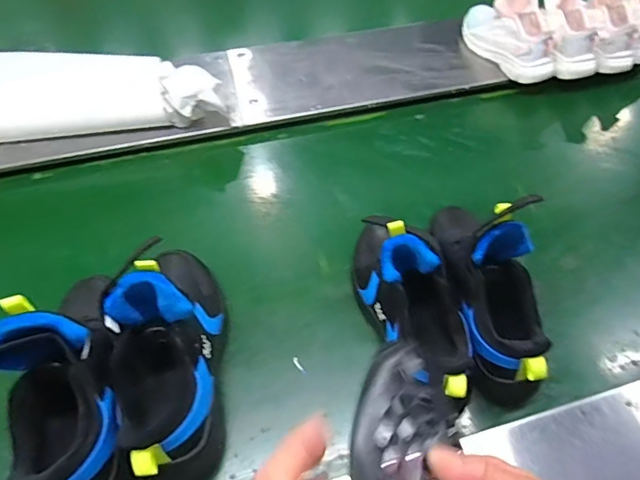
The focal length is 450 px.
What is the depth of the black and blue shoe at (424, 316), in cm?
51.3
